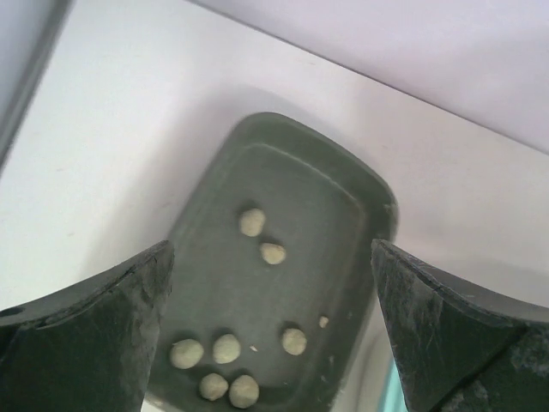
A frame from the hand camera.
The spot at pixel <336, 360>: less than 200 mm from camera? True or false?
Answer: False
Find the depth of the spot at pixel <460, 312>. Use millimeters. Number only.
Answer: 78
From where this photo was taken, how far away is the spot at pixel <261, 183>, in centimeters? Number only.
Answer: 46.0
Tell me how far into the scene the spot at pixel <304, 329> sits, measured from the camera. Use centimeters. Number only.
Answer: 44.4
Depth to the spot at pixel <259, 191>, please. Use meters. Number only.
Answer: 0.457
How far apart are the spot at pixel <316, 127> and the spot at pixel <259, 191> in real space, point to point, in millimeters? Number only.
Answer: 141
